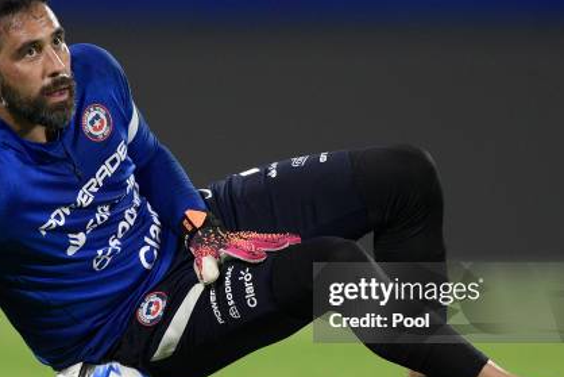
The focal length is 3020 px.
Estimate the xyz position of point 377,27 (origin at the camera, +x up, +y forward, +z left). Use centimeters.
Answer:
(154, 2887, -91)

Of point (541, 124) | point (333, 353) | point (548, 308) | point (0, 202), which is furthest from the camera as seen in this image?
point (541, 124)

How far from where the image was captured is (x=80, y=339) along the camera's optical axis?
9926 millimetres

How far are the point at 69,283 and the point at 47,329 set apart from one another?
0.24 meters

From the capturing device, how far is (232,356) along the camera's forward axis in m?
9.81

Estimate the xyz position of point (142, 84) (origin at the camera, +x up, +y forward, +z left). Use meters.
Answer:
(1.05, 30.37, 1.41)

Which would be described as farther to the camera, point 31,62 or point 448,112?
point 448,112

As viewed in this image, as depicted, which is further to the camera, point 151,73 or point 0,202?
point 151,73

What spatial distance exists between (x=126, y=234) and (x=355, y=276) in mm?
1205

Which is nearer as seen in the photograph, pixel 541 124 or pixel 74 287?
pixel 74 287

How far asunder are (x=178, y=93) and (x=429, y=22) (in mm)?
3707

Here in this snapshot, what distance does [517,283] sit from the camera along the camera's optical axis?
11.4 metres

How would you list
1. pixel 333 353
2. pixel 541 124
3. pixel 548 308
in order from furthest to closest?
1. pixel 541 124
2. pixel 333 353
3. pixel 548 308

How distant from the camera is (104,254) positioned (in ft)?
32.4

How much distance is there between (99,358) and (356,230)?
1.00 meters

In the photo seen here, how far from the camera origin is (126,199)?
399 inches

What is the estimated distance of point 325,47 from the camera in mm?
29661

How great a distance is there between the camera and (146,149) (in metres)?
10.6

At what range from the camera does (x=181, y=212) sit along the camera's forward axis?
10.3 metres

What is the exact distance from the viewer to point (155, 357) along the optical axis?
9788 mm

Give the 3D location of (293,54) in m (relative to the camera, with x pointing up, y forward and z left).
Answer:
(1.32, 29.81, -0.11)

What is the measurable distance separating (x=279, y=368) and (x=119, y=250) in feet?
25.6

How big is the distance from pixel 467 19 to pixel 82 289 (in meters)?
18.4
